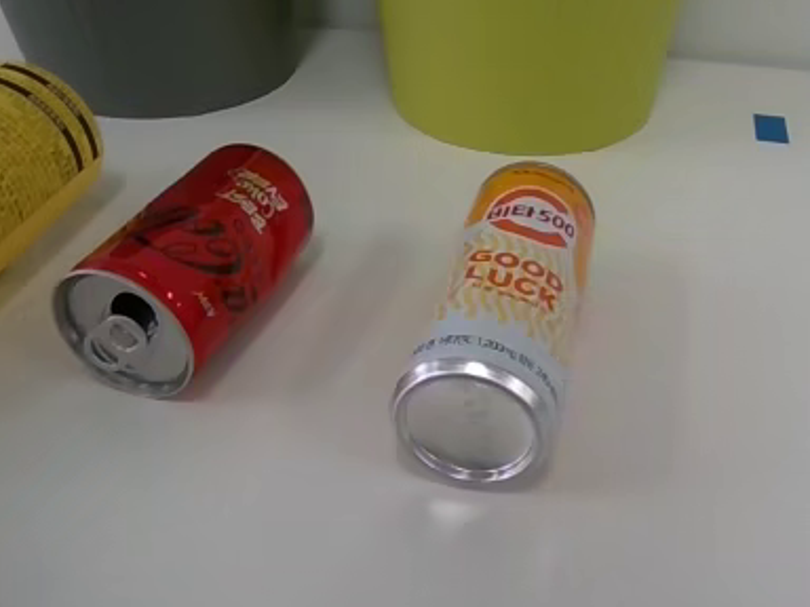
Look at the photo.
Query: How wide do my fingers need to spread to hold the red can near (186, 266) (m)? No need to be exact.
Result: Somewhere near 0.05 meters.
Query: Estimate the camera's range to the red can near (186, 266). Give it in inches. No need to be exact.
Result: Depth: 11 inches.
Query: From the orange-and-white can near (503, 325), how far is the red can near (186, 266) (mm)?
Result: I'd say 113 millimeters.
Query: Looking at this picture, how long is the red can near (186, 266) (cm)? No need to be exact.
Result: Roughly 11 centimeters.
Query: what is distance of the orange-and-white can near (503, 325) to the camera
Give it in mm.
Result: 251 millimeters.
